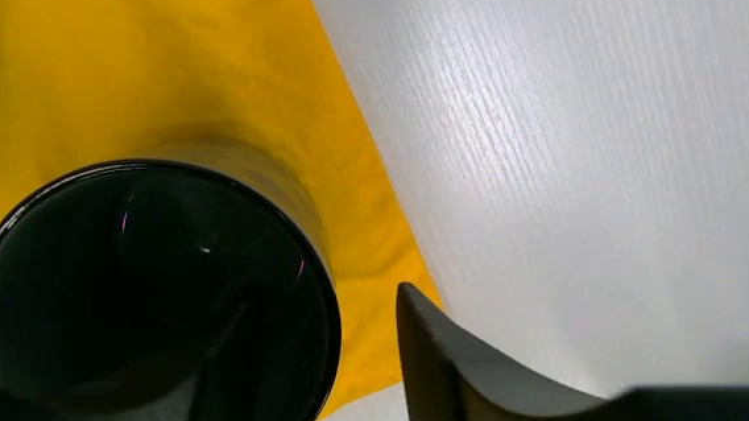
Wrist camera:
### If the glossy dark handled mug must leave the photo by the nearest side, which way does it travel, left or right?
left

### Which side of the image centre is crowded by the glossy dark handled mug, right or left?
left

